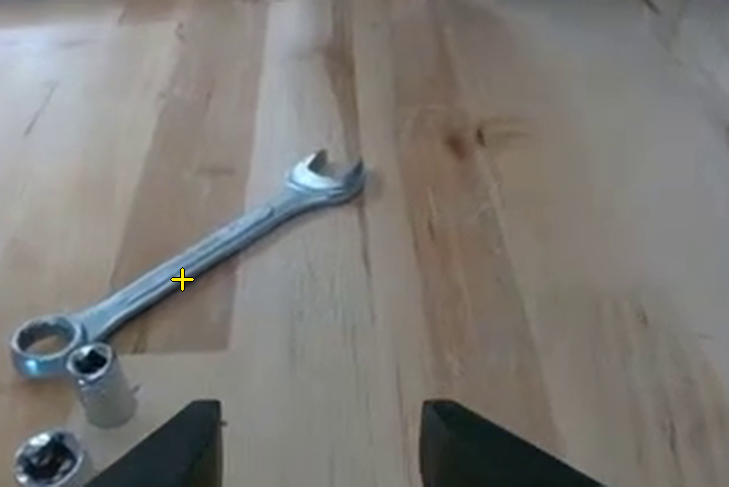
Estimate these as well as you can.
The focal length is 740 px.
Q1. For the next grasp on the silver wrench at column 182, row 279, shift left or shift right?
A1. left

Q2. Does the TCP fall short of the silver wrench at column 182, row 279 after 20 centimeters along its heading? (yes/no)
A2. no

